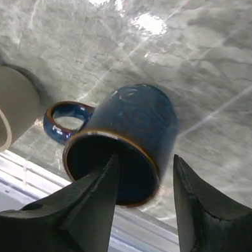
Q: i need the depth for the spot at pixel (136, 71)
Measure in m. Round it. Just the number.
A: 0.20
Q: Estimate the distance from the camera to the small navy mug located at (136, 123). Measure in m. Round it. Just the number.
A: 0.15
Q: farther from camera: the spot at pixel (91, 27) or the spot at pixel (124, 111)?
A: spot at pixel (91, 27)
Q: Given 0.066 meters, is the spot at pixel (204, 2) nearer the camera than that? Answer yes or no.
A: no
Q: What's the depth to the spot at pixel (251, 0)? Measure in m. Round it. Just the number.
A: 0.15
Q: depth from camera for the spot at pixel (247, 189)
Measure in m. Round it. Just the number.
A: 0.22
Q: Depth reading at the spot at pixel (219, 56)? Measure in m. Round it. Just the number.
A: 0.17
